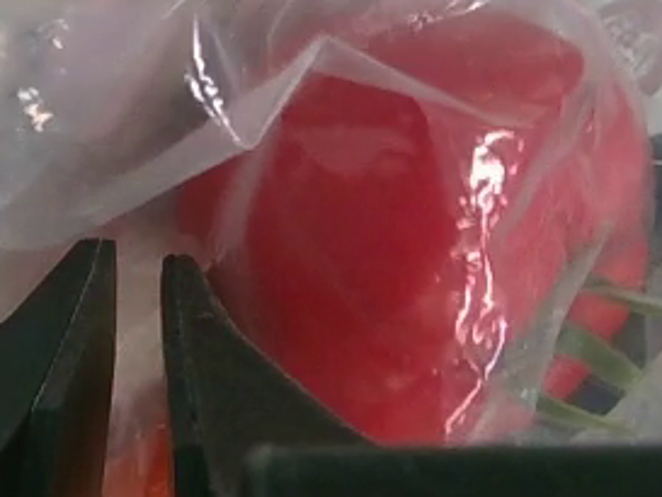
Measured from the camera, the closer of the spot at [25, 360] and the spot at [541, 59] is the spot at [25, 360].
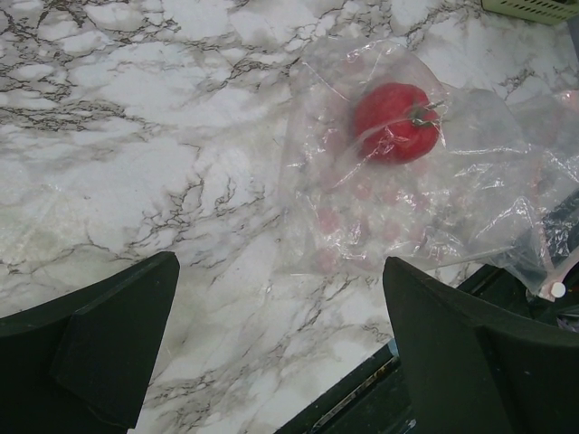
Measured from the camera, the closer of the spot at [209, 155] and the spot at [462, 329] is the spot at [462, 329].
